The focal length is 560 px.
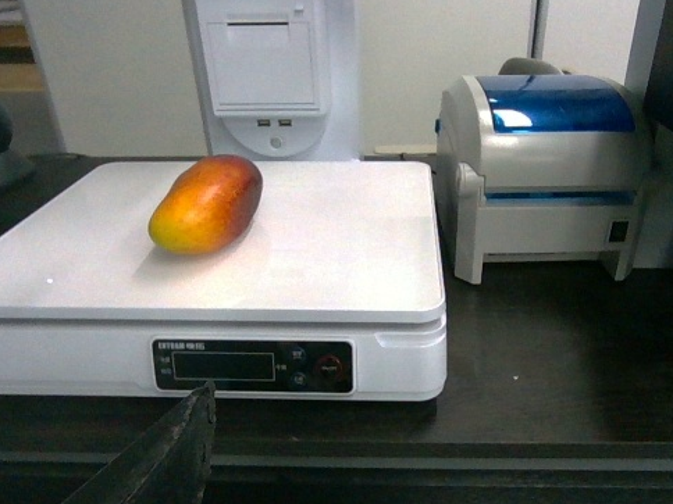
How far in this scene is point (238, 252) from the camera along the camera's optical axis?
1.427 ft

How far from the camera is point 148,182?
0.576 m

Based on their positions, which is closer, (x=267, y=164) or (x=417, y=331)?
(x=417, y=331)

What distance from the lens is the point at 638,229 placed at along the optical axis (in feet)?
1.650

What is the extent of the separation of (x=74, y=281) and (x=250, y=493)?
193 millimetres

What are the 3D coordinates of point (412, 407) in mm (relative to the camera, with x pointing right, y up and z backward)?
(54, -112, -398)

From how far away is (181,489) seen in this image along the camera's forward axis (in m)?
0.086

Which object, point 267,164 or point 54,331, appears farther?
point 267,164

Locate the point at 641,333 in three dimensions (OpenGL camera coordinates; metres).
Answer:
(0.257, -0.069, -0.452)

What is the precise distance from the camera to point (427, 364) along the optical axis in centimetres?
37.2

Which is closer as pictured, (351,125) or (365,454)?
(365,454)

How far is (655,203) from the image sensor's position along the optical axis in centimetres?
49.5

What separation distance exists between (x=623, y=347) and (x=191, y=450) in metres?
0.435

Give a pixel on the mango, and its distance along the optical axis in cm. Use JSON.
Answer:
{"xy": [206, 204], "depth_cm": 40.7}

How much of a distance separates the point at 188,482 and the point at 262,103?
1.875 feet

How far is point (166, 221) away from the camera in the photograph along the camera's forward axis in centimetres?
39.9

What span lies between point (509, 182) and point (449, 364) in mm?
171

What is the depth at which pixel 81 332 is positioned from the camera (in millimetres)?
383
